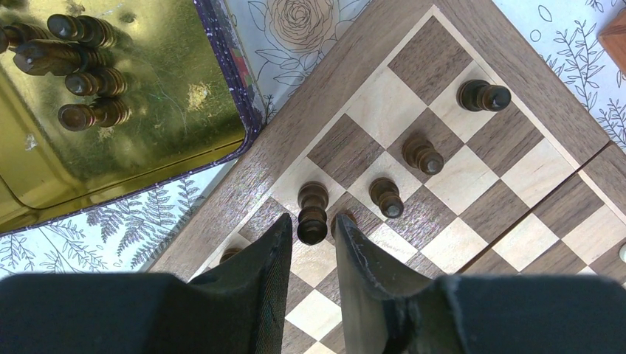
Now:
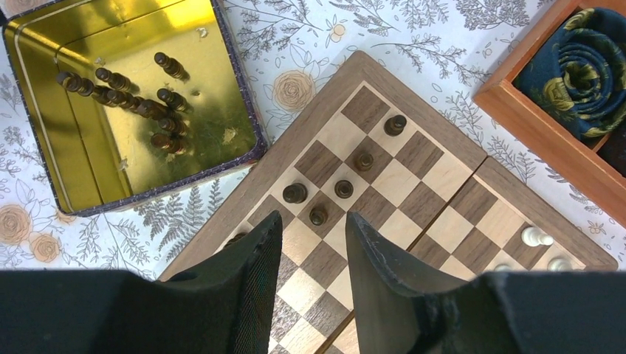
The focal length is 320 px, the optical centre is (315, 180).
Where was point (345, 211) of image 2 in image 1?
[382, 220]
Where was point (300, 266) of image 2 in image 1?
[315, 288]
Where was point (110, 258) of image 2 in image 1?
[51, 265]
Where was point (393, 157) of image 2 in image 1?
[465, 143]
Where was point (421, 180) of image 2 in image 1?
[500, 178]
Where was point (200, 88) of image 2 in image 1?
[134, 8]
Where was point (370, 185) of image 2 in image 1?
[423, 185]
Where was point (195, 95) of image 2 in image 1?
[127, 22]
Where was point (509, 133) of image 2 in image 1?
out of view
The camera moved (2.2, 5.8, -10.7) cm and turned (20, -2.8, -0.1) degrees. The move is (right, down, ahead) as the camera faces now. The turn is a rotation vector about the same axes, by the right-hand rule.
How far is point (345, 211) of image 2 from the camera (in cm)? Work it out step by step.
In image 1: (382, 220)
Lens distortion: small
Without the rotation = (382, 220) rotated by (-20, 2.8, 0.1) degrees = (407, 345)
Parallax in y = 345 - 211 = 134 px
Pixels from centre = 345 - 180 = 165 px
Depth = (focal length * move down - pixels from centre * move ahead) / parallax = (320 * 5.8 - 165 * (-10.7)) / 134 = (1856 - (-1765.5)) / 134 = 3621.5 / 134 = 27.0 cm
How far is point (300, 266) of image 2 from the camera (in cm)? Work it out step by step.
In image 1: (315, 288)
Lens distortion: small
Without the rotation = (315, 288) rotated by (-20, 2.8, 0.1) degrees = (332, 436)
Parallax in y = 436 - 266 = 170 px
Pixels from centre = 436 - 180 = 256 px
Depth = (focal length * move down - pixels from centre * move ahead) / parallax = (320 * 5.8 - 256 * (-10.7)) / 170 = (1856 - (-2739.2)) / 170 = 4595.2 / 170 = 27.0 cm
